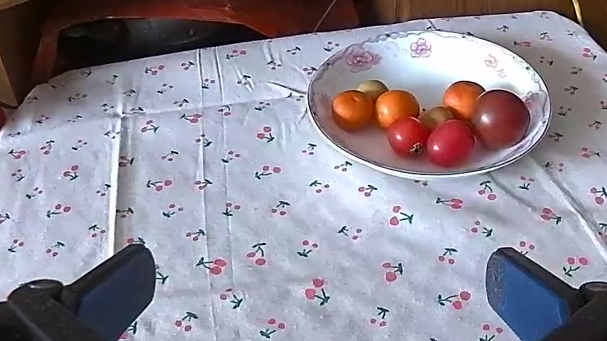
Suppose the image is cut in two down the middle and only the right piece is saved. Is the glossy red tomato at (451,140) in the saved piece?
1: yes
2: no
1

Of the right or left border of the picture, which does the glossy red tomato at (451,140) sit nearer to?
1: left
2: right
2

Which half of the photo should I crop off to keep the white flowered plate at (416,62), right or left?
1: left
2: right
1

